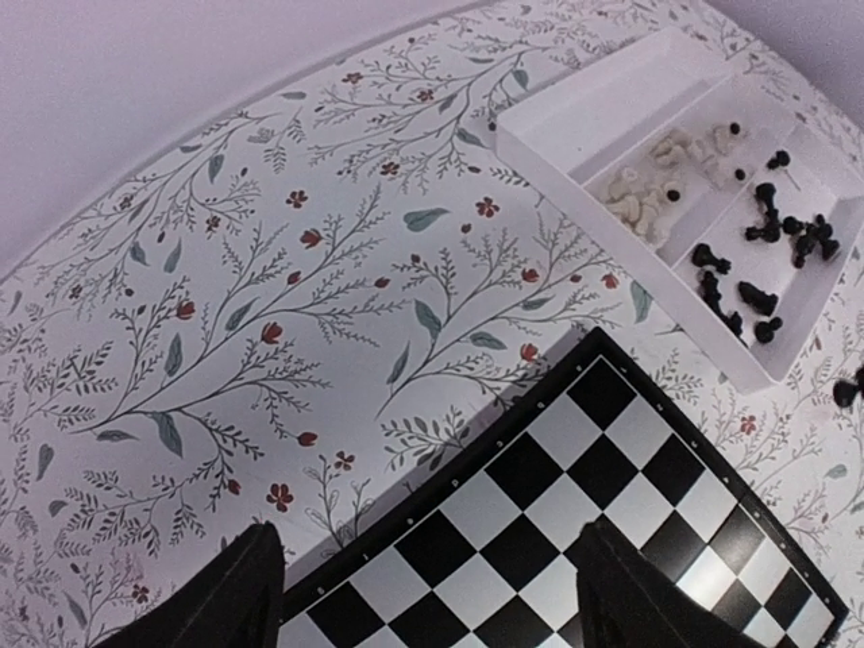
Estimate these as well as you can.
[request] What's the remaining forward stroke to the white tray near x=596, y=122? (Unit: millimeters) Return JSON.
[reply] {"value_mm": 320}
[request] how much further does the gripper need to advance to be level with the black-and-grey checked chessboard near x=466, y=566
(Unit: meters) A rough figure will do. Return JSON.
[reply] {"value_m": 0.08}
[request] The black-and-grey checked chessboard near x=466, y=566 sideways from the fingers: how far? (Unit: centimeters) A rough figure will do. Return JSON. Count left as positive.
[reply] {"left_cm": -2}
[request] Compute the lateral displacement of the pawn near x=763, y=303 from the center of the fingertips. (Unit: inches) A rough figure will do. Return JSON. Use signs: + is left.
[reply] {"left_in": -9}
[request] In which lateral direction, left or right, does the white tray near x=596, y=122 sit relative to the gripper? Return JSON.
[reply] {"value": "right"}
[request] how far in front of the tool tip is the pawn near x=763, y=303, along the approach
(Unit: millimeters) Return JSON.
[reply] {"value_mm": 185}
